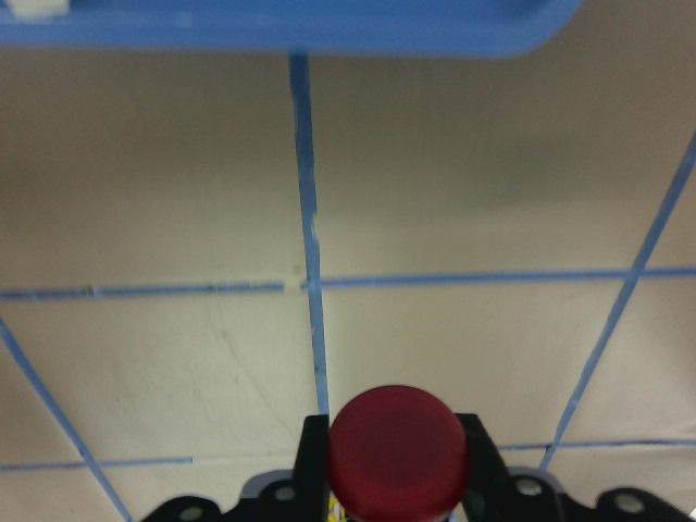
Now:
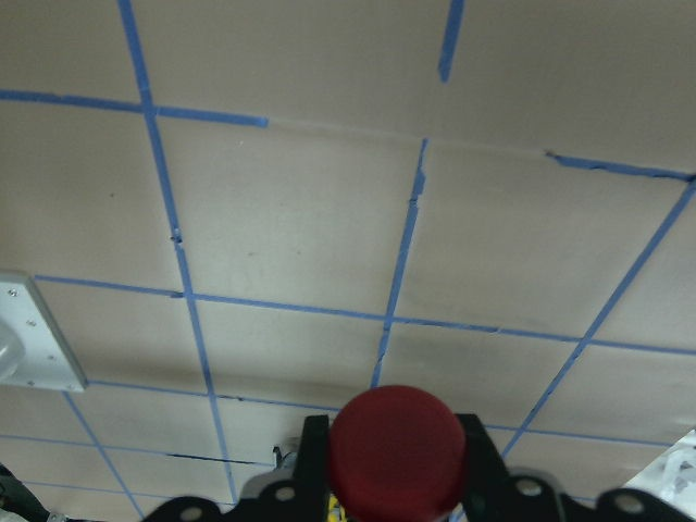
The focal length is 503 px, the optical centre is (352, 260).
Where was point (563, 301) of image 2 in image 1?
out of view
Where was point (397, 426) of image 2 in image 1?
moved
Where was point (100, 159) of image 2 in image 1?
[57, 494]
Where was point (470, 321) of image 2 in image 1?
out of view
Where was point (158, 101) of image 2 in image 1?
[98, 461]
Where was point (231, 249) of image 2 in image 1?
out of view
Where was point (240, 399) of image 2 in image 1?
out of view
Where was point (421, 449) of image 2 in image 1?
moved
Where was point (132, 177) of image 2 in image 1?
[86, 501]
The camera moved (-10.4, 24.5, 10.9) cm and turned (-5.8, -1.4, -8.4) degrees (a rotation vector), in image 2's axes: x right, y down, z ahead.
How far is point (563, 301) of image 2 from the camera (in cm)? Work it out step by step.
In image 1: out of view, so can't triangulate
Estimated depth ≈ 56.0 cm
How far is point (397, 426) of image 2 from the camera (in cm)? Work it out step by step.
In image 1: it moved, so can't triangulate
Estimated depth ≈ 13.2 cm
